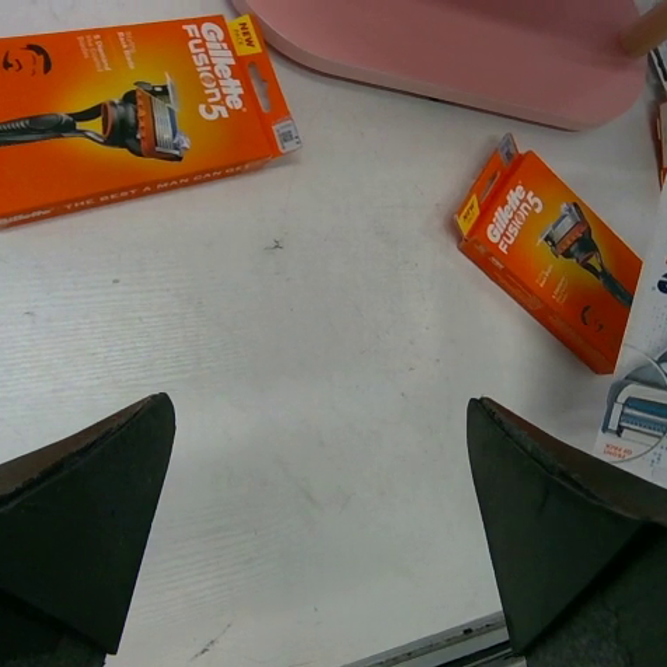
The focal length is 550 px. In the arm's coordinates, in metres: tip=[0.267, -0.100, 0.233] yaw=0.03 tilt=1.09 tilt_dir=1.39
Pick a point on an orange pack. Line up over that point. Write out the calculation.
Orange pack: at (67, 122)
Where the gripper would land: (205, 420)
Error right in the image ≈ -0.091 m
Error up in the image ≈ 0.169 m
Image right, in the arm's axes = (cos(yaw), sin(yaw)) = (cos(0.03), sin(0.03)) = (1.000, 0.030)
Image up, in the arm's axes = (-sin(yaw), cos(yaw)) = (-0.030, 1.000)
Move = error right * image right + error up * image up = -0.091 * (1.000, 0.030) + 0.169 * (-0.030, 1.000) = (-0.096, 0.166) m
Goal = tip + move = (0.267, -0.100) + (-0.096, 0.166) = (0.171, 0.066) m
Length of the move = sqrt((-0.096)^2 + 0.166^2) = 0.192 m
Lined up to begin with (within 0.02 m)? 0.192 >= 0.02, so no
